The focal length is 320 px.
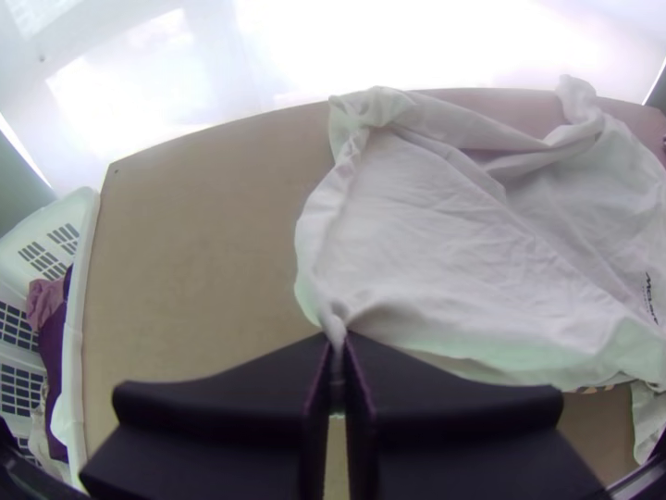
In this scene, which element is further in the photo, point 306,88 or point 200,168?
point 306,88

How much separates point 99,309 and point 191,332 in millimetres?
132

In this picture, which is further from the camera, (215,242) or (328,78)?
(328,78)

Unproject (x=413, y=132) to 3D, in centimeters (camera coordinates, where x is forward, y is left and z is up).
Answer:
(31.8, -8.6, 12.6)

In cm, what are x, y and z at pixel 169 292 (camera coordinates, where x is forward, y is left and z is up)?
(28.5, 16.2, -4.1)

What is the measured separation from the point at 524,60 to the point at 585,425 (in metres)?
0.727

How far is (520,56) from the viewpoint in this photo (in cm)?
53.3

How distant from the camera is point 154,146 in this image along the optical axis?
0.400 m

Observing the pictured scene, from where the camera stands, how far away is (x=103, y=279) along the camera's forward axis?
0.982 feet

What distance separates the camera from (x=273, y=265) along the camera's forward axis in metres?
0.290

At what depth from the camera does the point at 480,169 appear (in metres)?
0.299

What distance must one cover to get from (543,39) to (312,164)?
646 millimetres

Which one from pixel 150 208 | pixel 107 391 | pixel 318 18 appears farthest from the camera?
pixel 318 18

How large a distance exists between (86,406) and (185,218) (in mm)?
240

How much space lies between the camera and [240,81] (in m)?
0.537

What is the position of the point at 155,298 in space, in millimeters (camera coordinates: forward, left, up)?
(283, 178, -48)

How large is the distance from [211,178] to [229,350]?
0.668 ft

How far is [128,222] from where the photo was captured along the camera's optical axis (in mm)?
334

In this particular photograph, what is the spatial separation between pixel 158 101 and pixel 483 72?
69.4 cm

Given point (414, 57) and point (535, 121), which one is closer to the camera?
point (535, 121)

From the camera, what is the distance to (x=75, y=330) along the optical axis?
261 millimetres

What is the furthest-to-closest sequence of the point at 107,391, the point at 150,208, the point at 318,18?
the point at 318,18, the point at 150,208, the point at 107,391

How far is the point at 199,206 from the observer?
1.091 feet
